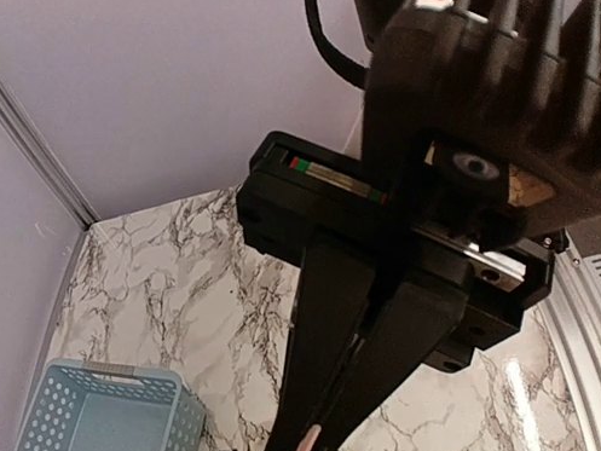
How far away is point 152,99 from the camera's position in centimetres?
62.1

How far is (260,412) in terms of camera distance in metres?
0.42

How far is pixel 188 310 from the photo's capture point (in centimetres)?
54.3

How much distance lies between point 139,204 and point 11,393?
0.44 meters

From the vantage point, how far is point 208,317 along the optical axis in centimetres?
52.7

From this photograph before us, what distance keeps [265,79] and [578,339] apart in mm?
560

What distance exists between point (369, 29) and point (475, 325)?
11.3 cm

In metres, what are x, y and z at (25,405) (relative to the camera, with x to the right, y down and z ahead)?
(-0.431, 0.278, 0.497)

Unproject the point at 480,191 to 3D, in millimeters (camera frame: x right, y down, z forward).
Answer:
(30, -6, 63)

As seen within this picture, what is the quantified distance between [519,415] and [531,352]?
0.07m

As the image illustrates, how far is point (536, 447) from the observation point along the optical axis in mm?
315

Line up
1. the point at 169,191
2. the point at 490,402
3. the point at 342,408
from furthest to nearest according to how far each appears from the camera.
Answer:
the point at 169,191 → the point at 490,402 → the point at 342,408

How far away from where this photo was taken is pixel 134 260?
643 millimetres

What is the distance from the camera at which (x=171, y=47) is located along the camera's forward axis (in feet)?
1.84

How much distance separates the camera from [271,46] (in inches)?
22.56

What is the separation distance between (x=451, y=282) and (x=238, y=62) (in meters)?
0.57

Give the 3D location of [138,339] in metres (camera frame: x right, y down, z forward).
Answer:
(-0.227, 0.158, 0.527)

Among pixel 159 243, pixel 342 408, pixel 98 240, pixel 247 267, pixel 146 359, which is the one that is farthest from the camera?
pixel 98 240

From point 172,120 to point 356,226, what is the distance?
0.61 metres

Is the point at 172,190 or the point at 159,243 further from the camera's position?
the point at 172,190

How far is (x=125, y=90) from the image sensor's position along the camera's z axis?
60.4cm

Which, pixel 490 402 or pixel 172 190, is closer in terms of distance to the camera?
pixel 490 402

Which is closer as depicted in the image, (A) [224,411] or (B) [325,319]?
(B) [325,319]
